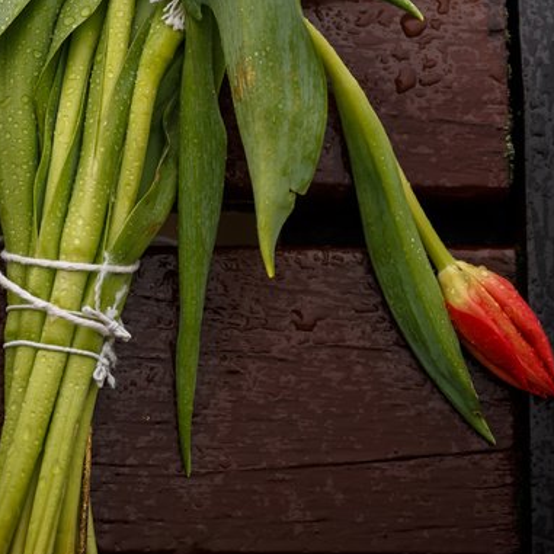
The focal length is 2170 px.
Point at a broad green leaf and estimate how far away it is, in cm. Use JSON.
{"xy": [197, 210], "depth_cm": 71.6}
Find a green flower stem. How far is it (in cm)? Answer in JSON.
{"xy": [48, 217], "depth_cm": 72.5}
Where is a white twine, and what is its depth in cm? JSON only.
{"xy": [80, 317], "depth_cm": 71.7}
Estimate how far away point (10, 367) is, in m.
0.729
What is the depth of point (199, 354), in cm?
74.8
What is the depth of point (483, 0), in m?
0.766
